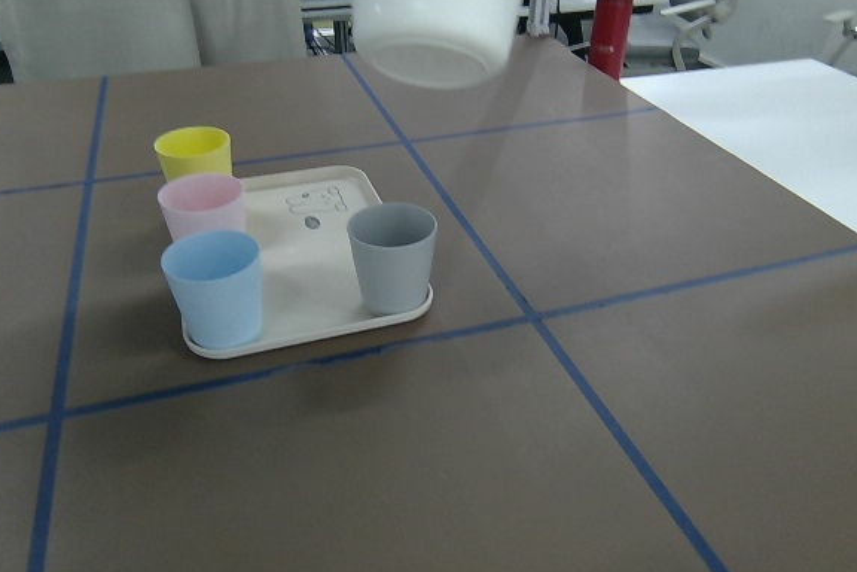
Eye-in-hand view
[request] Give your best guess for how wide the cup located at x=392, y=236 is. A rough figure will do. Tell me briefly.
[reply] The cup located at x=392, y=236 measures 3 in across.
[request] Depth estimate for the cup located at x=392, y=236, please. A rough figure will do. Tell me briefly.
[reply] The z-distance from the camera to the cup located at x=392, y=236 is 25 in.
